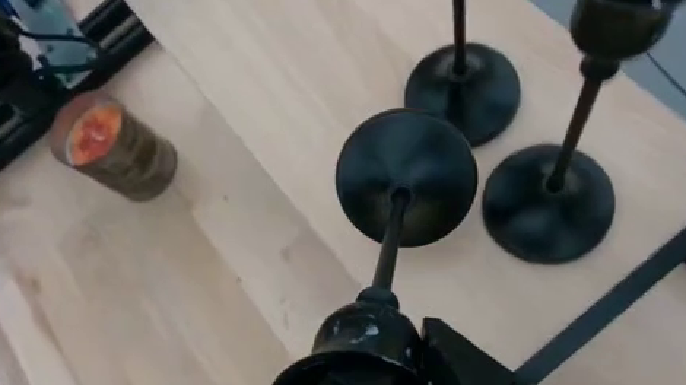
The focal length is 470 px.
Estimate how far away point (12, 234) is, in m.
0.523
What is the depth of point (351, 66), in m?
0.308
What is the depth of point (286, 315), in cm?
43.4
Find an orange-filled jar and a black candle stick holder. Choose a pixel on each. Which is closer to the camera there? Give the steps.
Orange-filled jar: at (107, 145), depth ≈ 41.8 cm
Black candle stick holder: at (463, 83), depth ≈ 26.2 cm
Compare the depths: 26.2 < 41.8
Closer to the camera: black candle stick holder
